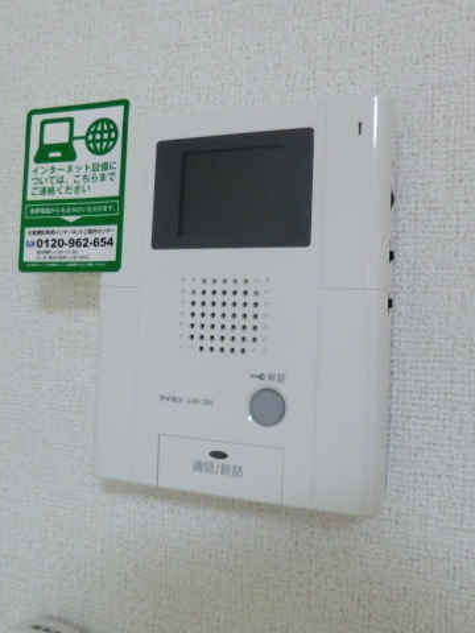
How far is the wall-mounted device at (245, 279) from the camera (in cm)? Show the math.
Edges: (248, 110), (248, 501)
Real span ≈ 22.6 cm
Span in the image = 501 - 110 = 391 px
Focal length ≈ 590 px
Distance = focal length · real span / span in the image = 590 · 22.6 / 391 = 34.1 cm
